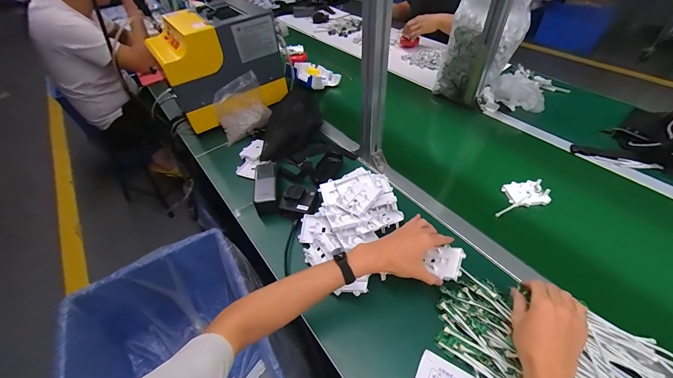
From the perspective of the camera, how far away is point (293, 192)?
2.126 feet

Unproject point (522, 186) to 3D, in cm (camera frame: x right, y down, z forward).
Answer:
(43.3, -0.7, 66.9)

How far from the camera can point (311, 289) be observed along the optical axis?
0.434 metres

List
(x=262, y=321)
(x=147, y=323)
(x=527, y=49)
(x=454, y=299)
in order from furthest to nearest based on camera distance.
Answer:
(x=527, y=49) → (x=147, y=323) → (x=454, y=299) → (x=262, y=321)

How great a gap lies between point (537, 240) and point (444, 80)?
644 mm

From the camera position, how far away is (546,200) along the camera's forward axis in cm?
63.9

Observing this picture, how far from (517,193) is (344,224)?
41.4 centimetres

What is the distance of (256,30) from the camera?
0.784 metres

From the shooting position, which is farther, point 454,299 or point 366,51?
point 366,51

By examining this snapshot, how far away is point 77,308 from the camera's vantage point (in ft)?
2.353

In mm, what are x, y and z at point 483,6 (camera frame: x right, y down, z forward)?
(400, -499, 786)

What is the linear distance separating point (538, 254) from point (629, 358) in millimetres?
649

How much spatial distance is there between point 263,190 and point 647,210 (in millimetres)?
1055

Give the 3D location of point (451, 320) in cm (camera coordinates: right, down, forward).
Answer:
(19.2, 21.9, 48.0)

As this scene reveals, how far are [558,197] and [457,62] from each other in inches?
22.03

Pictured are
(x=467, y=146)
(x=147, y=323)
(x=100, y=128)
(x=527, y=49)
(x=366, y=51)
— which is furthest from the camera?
(x=527, y=49)

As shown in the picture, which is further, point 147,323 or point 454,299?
point 147,323

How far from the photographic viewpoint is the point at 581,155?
75.6 cm

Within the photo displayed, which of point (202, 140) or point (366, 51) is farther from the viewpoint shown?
point (202, 140)

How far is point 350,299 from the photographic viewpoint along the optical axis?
1.684 feet

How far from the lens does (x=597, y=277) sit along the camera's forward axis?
89.7 cm

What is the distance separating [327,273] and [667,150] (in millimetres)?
850

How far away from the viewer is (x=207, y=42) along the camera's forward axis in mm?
719
